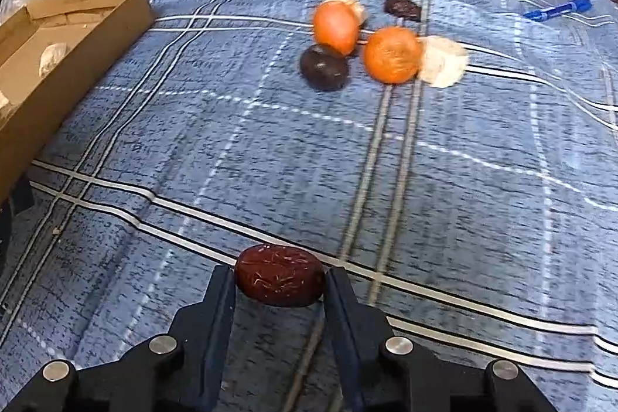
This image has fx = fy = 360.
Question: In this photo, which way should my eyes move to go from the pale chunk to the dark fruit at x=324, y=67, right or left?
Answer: left

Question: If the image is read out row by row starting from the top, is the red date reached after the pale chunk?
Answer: yes

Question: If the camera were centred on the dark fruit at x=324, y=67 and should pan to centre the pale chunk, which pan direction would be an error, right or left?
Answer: left

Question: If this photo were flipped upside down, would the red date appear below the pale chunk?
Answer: no

